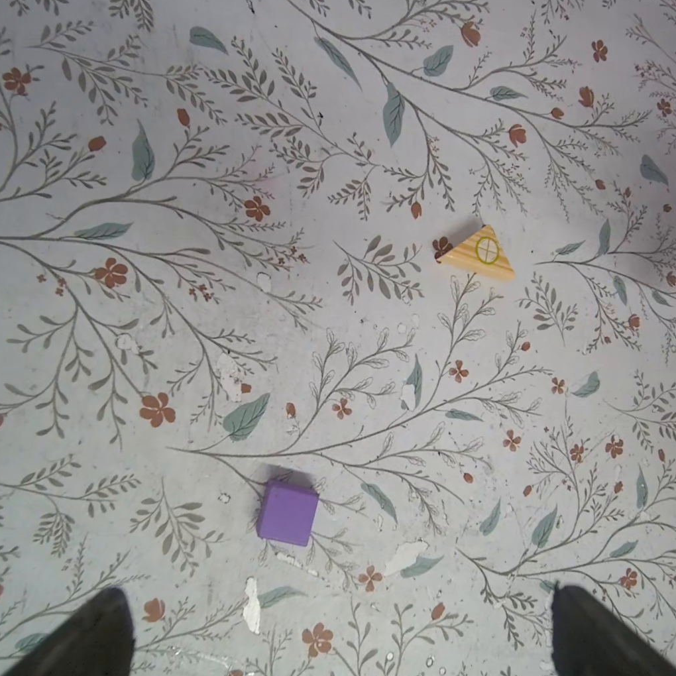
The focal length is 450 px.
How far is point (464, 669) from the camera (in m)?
0.305
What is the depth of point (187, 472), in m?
0.260
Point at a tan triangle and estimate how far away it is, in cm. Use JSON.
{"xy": [479, 256], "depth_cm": 30.3}
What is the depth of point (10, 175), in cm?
24.0
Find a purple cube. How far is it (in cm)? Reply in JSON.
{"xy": [289, 507], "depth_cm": 26.0}
